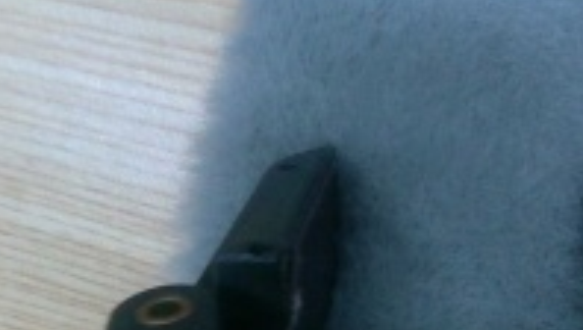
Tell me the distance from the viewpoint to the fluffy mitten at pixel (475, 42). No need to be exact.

In this image, the depth of the fluffy mitten at pixel (475, 42) is roughly 4 in.

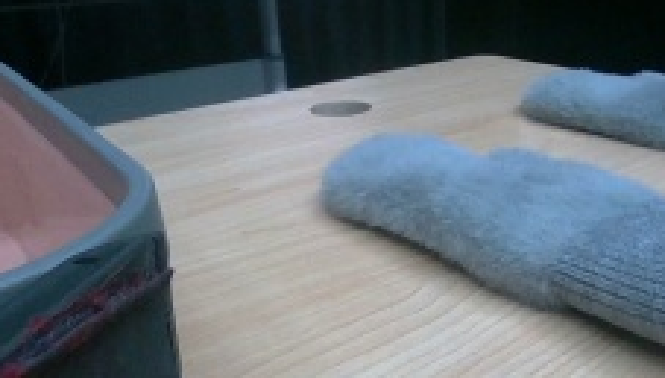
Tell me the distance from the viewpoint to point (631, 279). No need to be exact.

In this image, the depth of point (631, 279) is roughly 8 in.

